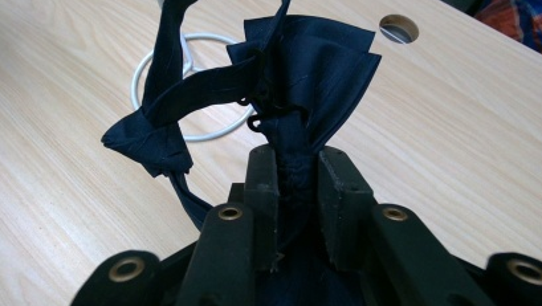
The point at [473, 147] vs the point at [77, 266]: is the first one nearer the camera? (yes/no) no
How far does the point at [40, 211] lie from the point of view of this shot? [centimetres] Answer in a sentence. From the lens, the point at [40, 211] is about 24.5 cm away.
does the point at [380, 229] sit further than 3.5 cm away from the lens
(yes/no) yes
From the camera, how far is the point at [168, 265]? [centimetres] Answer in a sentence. From the viewpoint of this photo, the point at [168, 265] is 6.5 cm away.
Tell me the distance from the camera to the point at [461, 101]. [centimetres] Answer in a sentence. Measured from the camera, the point at [461, 101] is 31.4 cm away.
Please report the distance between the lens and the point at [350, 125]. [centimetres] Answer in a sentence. The camera's distance to the point at [350, 125] comes out to 29.5 cm.
